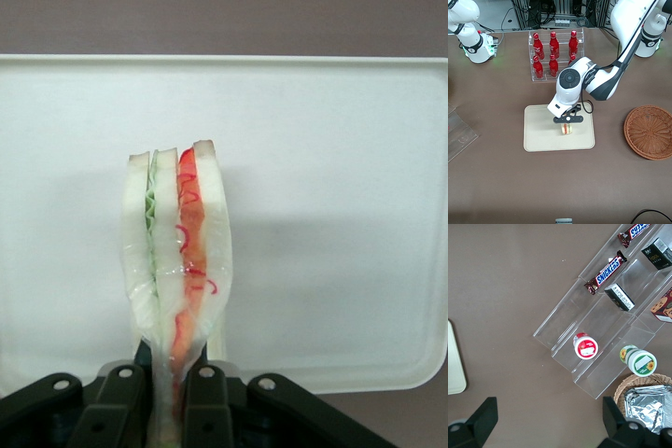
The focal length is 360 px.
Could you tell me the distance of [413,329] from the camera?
12.33 inches

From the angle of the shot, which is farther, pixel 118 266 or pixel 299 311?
pixel 299 311

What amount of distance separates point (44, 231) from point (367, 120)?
25.7 cm

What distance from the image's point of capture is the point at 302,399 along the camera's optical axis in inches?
4.04

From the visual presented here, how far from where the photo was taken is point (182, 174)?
0.621 ft

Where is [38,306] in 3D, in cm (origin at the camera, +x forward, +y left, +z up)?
(27.7, 14.6, -6.5)

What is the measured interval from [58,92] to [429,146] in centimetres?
27.8

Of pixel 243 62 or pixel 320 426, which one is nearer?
pixel 320 426

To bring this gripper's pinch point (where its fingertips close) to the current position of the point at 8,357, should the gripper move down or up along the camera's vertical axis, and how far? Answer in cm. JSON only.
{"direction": "down", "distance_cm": 5.4}

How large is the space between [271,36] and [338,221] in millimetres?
145

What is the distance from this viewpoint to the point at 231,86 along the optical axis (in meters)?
0.262

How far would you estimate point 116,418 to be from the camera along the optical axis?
87mm

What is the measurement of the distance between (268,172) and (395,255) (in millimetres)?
125

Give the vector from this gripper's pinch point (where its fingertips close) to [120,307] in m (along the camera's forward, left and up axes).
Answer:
(0.122, 0.062, -0.012)

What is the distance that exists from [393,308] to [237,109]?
206mm

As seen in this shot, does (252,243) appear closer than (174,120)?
No

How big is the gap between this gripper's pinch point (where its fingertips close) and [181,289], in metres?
0.028

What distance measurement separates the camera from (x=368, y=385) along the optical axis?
316 mm

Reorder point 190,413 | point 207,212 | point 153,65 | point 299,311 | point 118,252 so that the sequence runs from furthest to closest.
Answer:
point 299,311 → point 118,252 → point 153,65 → point 207,212 → point 190,413

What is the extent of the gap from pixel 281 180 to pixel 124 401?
0.683 ft

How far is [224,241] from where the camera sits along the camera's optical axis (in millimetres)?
167

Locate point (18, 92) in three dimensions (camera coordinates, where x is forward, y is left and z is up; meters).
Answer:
(0.247, 0.144, 0.092)

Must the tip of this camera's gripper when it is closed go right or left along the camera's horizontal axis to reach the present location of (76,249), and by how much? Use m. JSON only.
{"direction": "left", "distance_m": 0.092}

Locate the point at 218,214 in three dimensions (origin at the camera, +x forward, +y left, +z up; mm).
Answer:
(174, 3, 5)

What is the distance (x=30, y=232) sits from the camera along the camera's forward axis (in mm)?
265

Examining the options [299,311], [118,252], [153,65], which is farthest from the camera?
[299,311]

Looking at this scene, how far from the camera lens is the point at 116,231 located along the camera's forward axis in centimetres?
27.2
